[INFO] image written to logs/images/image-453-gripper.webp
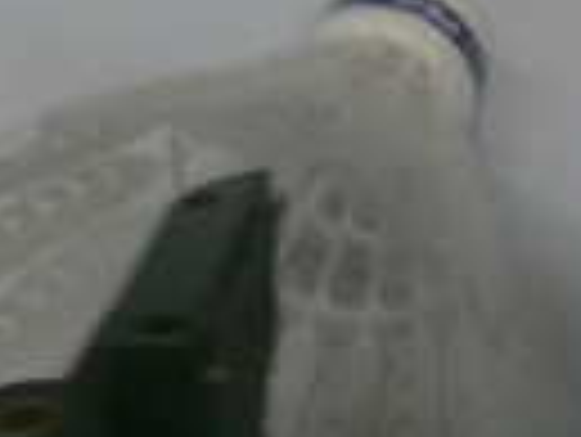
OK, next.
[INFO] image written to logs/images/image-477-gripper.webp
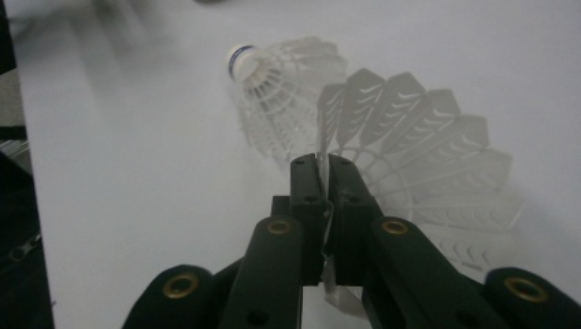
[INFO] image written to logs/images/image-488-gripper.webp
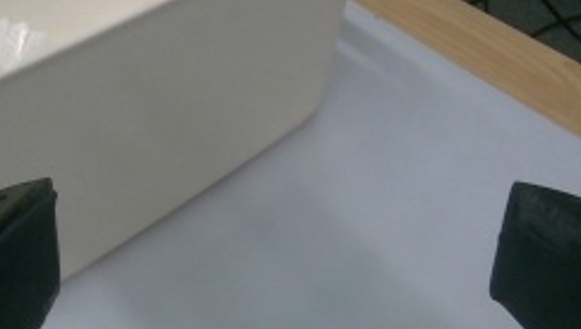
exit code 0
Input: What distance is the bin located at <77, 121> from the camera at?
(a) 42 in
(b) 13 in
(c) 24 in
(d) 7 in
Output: (d) 7 in
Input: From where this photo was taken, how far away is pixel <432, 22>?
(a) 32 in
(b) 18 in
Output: (b) 18 in
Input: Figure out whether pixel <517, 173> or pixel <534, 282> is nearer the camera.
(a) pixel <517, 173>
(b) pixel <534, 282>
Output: (b) pixel <534, 282>
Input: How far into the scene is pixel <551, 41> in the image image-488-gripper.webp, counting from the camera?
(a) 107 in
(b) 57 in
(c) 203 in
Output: (b) 57 in
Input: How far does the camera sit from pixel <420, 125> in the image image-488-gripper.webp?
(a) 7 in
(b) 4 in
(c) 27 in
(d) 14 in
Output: (d) 14 in
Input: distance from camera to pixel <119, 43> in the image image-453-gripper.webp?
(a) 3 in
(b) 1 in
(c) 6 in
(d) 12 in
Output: (c) 6 in
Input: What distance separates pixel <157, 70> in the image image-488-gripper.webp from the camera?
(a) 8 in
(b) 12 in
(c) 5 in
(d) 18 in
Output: (a) 8 in
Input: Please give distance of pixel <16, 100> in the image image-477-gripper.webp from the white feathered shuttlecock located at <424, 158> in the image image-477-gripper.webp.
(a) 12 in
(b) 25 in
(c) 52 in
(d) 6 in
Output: (a) 12 in
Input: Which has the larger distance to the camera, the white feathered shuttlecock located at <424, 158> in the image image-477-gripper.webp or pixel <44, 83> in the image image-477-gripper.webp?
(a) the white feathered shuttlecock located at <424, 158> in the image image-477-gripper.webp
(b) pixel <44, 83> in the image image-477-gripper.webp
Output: (b) pixel <44, 83> in the image image-477-gripper.webp
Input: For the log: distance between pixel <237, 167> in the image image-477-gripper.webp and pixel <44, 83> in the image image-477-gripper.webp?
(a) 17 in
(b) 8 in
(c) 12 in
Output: (b) 8 in
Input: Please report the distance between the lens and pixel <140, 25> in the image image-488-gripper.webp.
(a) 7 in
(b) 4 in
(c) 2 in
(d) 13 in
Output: (a) 7 in
